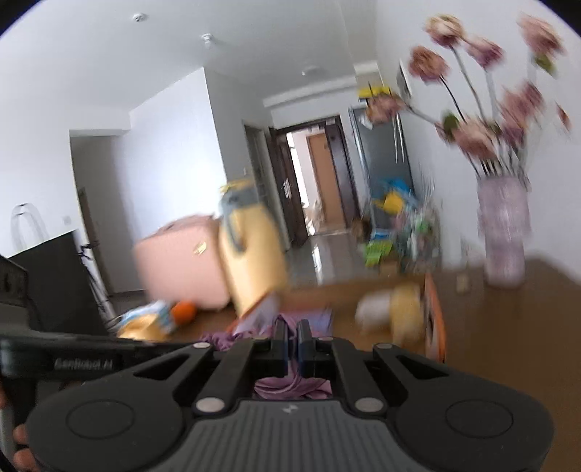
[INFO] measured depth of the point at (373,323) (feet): 1.4
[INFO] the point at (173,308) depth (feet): 2.1
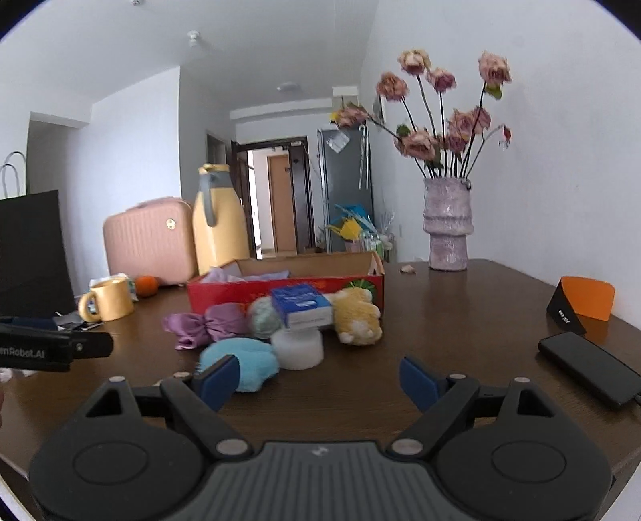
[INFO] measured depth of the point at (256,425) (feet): 0.8
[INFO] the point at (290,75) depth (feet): 9.9
